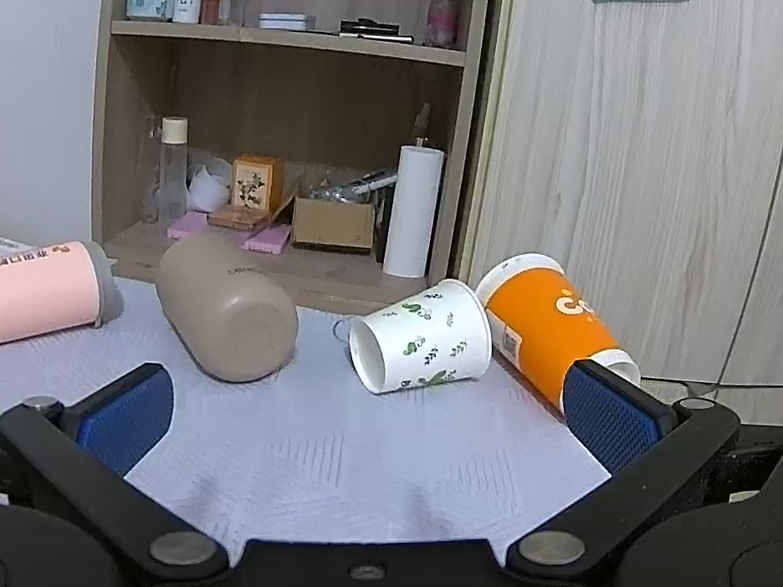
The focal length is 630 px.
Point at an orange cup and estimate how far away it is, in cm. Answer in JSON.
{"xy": [542, 325], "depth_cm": 42.8}
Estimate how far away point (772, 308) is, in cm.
70.6
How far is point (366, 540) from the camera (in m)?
0.28
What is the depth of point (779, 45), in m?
0.61
